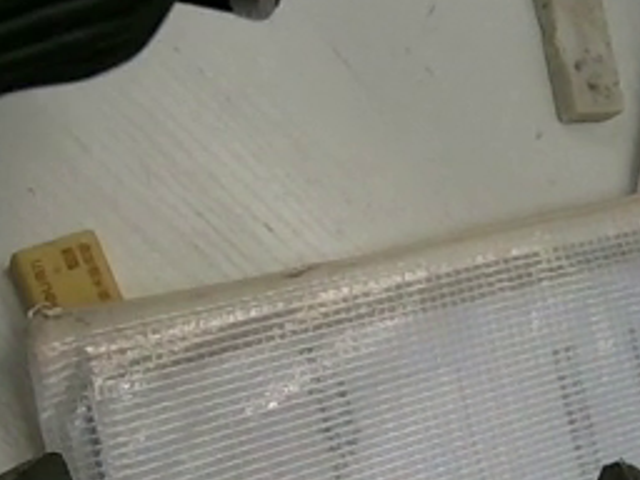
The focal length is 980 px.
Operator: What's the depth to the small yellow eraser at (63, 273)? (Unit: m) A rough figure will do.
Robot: 0.25 m
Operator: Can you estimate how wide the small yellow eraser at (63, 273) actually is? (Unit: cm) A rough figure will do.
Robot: 2 cm
